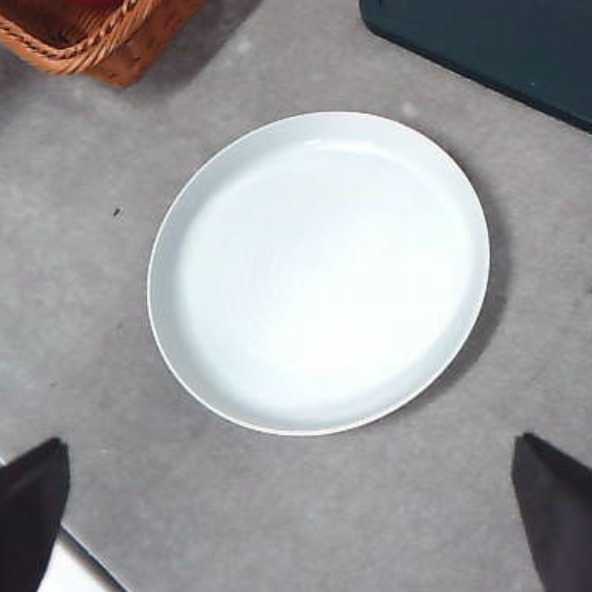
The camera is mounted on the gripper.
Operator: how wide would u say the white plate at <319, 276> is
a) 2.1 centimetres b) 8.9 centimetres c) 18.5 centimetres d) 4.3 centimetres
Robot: c
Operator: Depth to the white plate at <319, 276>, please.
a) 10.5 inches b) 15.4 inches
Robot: b
